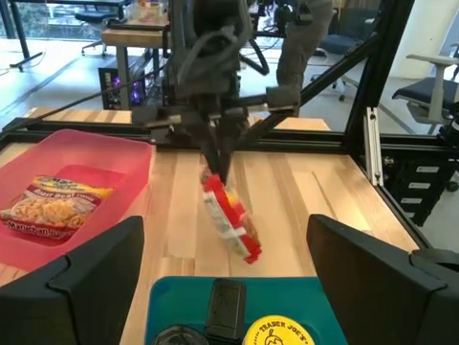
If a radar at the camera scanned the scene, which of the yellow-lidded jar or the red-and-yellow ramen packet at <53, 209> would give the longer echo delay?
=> the red-and-yellow ramen packet
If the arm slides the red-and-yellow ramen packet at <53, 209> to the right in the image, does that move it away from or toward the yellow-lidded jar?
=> toward
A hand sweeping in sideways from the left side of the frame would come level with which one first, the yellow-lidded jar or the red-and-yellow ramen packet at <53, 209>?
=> the red-and-yellow ramen packet
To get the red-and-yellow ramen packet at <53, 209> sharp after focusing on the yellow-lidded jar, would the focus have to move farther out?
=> yes
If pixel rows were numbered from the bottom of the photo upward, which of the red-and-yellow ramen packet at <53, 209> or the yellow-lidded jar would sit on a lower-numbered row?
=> the yellow-lidded jar
